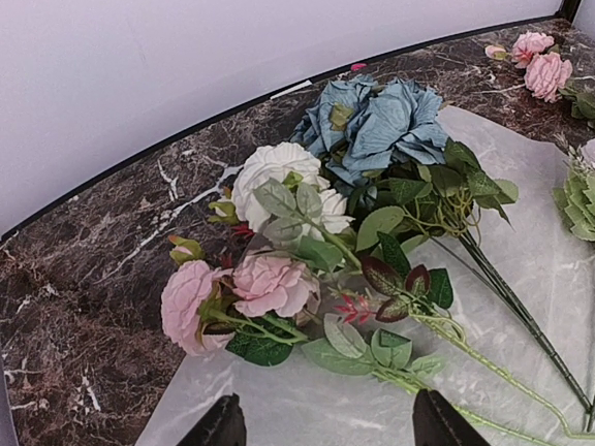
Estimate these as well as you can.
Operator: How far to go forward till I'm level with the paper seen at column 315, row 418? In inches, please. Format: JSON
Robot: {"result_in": 4.1}
